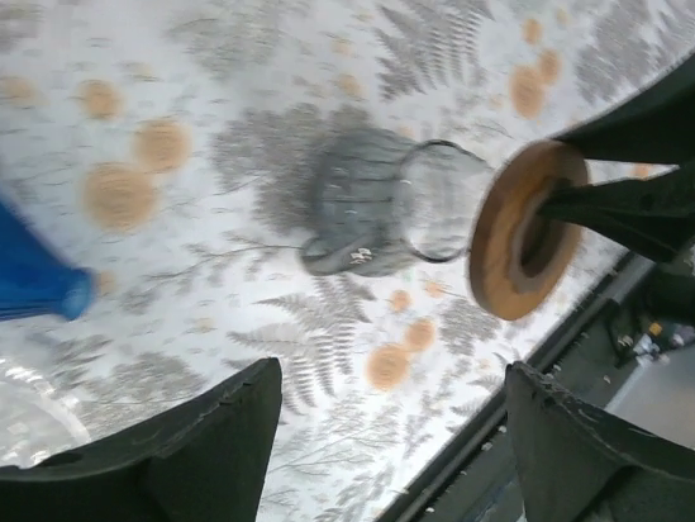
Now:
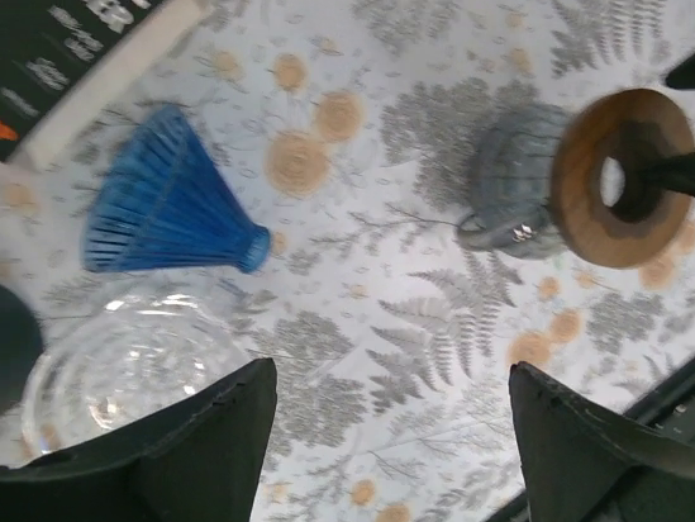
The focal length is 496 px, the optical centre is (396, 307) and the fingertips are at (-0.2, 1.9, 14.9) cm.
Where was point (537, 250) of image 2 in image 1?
[382, 268]
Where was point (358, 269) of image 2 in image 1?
[202, 301]
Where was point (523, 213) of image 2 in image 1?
[364, 235]
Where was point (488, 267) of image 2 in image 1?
[339, 288]
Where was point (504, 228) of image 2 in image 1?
[346, 250]
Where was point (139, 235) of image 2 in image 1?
out of view
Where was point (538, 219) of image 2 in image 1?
[377, 241]
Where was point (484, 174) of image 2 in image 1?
[324, 197]
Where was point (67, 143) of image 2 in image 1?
out of view
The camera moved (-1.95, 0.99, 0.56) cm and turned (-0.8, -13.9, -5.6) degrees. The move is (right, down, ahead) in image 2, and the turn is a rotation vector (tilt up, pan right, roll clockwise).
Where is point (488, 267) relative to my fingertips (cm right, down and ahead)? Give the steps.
Same point in image 1: (339, 288)
Lens distortion: small
Without the rotation = (339, 288) rotated by (0.8, 13.9, 5.6) degrees = (462, 281)
Parallax in x = 462 - 488 = -26 px
Pixels from centre = 462 - 396 = 66 px
Depth = (focal length * move right - pixels from centre * move ahead) / parallax = (496 * (-1.95) - 66 * 0.56) / (-26) = (-967.2 - 36.96) / (-26) = -1004.16 / (-26) = 38.6 cm
Right of the camera = (x - centre x) * depth / focal length = (488 - 396) * 38.6 / 496 = 7.2 cm
Down from the camera = (y - centre y) * depth / focal length = (267 - 307) * 38.6 / 496 = -3.1 cm
From the fingertips = (right, down, depth) - fingertips = (7.2, -3.1, 38.6) - (-0.2, 1.9, 14.9) = (7.4, -5.0, 23.7) cm
Would closing now pinch that exact spot? no
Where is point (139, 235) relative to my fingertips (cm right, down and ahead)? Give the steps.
Same point in image 1: out of view, so can't triangulate
Depth by eye ≈ 23.9 cm
Right of the camera = (x - centre x) * depth / focal length = (139 - 396) * 23.9 / 496 = -12.4 cm
Down from the camera = (y - centre y) * depth / focal length = (235 - 307) * 23.9 / 496 = -3.5 cm
From the fingertips = (right, down, depth) - fingertips = (-12.4, -3.5, 23.9) - (-0.2, 1.9, 14.9) = (-12.2, -5.4, 9.0) cm
Would closing now pinch that exact spot? no
